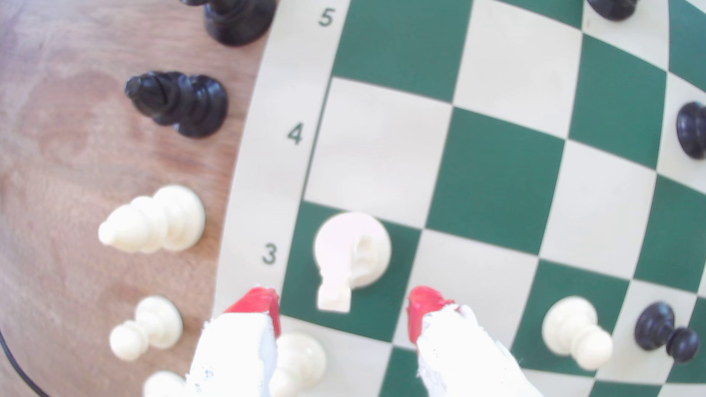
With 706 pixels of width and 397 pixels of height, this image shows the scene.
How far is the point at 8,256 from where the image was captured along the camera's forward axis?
159mm

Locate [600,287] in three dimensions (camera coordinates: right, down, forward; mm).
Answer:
(80, 29, 132)

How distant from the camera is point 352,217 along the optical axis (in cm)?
13.1

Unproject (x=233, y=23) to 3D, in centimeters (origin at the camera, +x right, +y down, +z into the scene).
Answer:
(-3.7, -5.3, 12.9)

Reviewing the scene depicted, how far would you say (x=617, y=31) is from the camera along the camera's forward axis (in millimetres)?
126

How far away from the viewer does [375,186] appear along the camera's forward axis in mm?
138

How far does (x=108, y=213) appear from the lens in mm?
150

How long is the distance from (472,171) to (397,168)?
22 mm

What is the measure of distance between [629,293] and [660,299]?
0.052ft

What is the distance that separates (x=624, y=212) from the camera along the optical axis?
130mm

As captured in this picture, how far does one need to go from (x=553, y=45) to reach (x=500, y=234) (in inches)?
2.46

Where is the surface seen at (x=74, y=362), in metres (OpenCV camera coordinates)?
(-0.123, 0.071, 0.157)

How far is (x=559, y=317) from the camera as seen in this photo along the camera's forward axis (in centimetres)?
12.9

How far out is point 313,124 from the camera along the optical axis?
13.9cm

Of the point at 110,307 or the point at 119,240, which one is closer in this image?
the point at 119,240

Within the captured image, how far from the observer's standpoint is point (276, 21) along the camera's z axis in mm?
137

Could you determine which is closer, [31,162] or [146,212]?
[146,212]

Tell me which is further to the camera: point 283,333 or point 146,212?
point 283,333

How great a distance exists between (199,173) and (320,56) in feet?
0.175
